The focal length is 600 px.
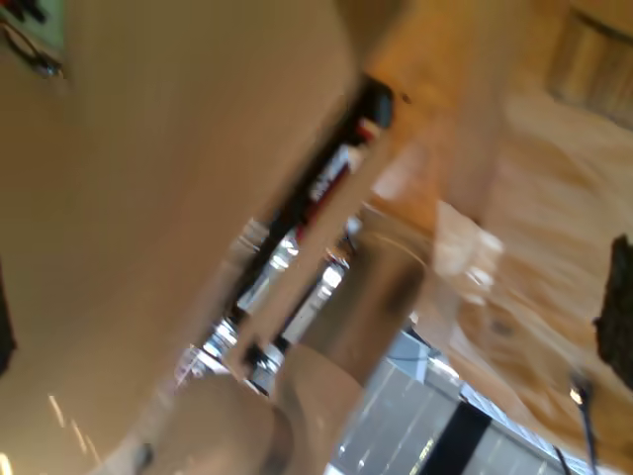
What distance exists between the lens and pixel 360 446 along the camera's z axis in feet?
8.602

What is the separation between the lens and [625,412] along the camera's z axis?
486mm

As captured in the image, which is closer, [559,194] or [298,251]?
[559,194]

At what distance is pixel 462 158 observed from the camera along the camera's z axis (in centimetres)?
34.7

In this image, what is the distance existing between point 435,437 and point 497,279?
91.05 inches

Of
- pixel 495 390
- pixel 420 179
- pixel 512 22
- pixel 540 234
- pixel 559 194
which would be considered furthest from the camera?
pixel 495 390

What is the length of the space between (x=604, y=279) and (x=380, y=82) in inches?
8.47

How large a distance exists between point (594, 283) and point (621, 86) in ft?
0.638

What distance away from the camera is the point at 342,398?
60.1 centimetres

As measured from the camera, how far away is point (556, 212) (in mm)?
318

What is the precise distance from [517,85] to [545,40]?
0.025m

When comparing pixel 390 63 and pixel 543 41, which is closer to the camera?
pixel 543 41

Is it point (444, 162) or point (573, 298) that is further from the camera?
point (444, 162)

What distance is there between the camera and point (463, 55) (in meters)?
0.386

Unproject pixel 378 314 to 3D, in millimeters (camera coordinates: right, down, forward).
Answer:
(69, 79, 649)

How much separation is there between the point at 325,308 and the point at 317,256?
0.170 meters

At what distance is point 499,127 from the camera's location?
0.288 metres

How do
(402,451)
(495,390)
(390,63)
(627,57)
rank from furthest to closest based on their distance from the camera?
(402,451) > (495,390) > (390,63) > (627,57)

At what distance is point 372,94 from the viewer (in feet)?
1.580

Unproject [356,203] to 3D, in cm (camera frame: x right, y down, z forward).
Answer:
(3.7, -3.3, 52.0)

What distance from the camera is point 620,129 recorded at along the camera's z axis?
217 mm

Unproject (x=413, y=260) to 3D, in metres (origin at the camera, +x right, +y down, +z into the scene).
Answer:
(0.110, 0.021, 0.662)

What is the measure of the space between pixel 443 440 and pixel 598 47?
101.79 inches
